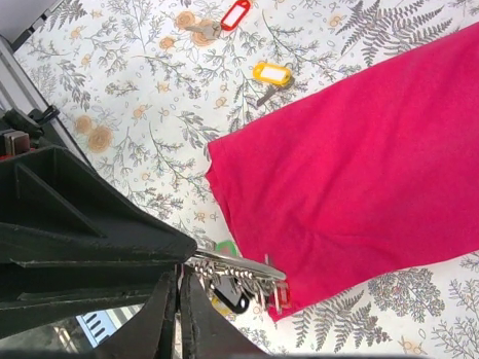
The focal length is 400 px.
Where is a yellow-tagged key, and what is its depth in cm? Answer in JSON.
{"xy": [272, 73], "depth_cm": 48.4}
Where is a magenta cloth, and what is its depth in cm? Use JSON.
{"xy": [364, 164], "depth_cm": 41.4}
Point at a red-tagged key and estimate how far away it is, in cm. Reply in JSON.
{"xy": [236, 13], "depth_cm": 52.1}
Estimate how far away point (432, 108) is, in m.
0.399
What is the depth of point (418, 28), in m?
0.437
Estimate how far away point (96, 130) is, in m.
0.567
